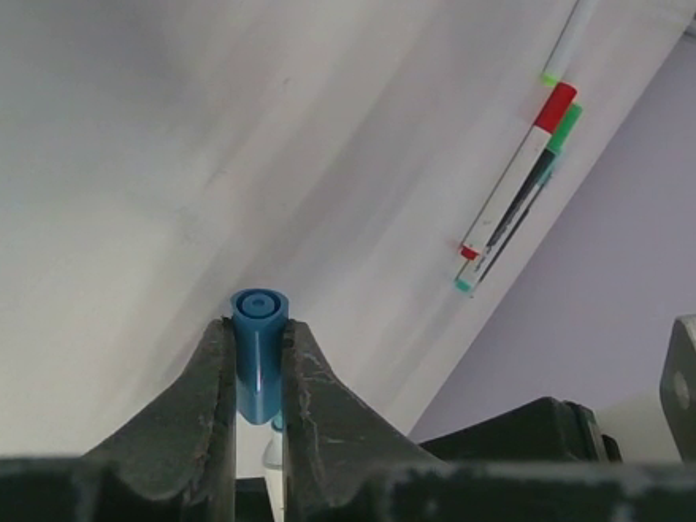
the spot at (661,400) distance from viewpoint ... 8 inches.
the spot at (302,429) depth ... 3 inches.
closer: the spot at (111,248) or the spot at (504,378) ... The spot at (111,248).
the spot at (598,154) observed depth ... 30 inches.
depth to the spot at (634,303) ... 31 inches.
depth to the spot at (549,313) ... 31 inches.
est. distance the spot at (302,429) to the spot at (634,303) ... 30 inches.
